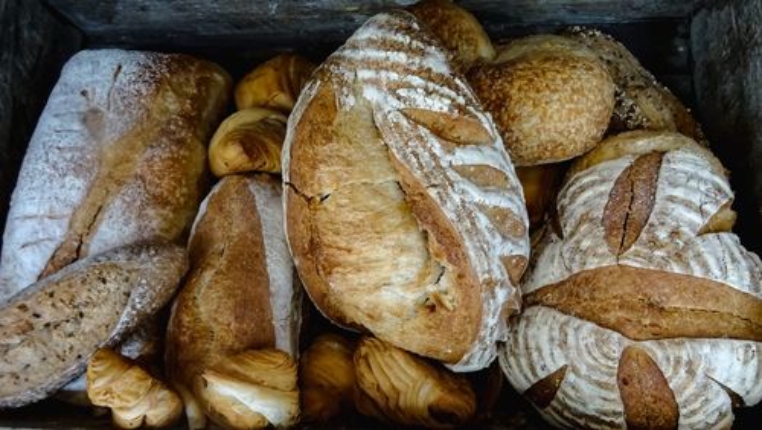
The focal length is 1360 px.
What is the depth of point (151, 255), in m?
1.09
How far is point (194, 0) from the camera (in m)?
1.25
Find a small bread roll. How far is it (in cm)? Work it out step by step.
Pixel: (546, 98)
Opposite edges: (477, 66), (605, 130)
Span in pixels = sqrt((605 - 477)^2 + (130 - 66)^2) = 143 px
Real span ≈ 11.5 cm
Depth = focal length * real span / span in pixels = 1360 * 11.5 / 143 = 109.4 cm
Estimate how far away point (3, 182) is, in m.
1.21
